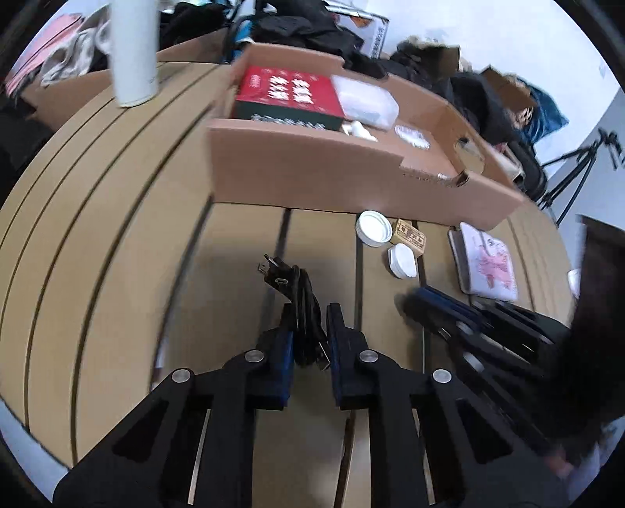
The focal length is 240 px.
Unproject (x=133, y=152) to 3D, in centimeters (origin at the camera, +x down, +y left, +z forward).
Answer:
(-9.0, 16.4, 16.5)

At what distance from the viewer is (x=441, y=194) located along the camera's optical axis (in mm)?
177

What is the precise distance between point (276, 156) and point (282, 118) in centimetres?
9.4

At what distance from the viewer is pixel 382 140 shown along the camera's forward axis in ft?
0.865

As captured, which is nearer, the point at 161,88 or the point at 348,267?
the point at 348,267

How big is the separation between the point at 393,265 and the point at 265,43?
28.5 cm

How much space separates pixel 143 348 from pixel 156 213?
0.093 meters

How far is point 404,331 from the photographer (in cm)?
15.3

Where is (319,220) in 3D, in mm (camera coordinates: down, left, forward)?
(-21, -7, 180)

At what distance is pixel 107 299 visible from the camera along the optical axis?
0.109m

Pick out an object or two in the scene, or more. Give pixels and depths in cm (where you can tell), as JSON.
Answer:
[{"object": "slatted tan table", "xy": [116, 234], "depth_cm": 13.0}, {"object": "bundled black cable", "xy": [302, 296]}]

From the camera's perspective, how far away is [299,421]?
0.110m

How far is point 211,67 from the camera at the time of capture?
0.919 ft

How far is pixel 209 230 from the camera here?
152 mm

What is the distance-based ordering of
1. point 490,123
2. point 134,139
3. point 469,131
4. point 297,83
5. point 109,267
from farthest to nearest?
point 490,123 > point 469,131 > point 297,83 > point 134,139 > point 109,267

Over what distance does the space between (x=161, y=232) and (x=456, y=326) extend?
19.8 cm

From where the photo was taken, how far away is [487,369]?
8.1cm

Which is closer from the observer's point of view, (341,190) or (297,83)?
(341,190)
